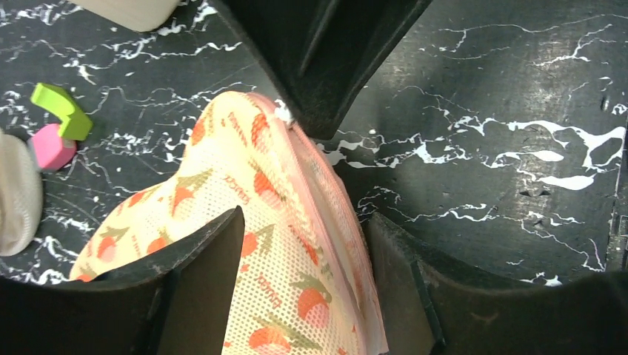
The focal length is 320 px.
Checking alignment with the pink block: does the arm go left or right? left
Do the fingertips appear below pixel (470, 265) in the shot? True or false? false
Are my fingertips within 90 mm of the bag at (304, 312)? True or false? true
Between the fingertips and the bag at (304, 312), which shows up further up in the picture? the fingertips
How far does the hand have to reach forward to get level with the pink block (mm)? ~170 mm
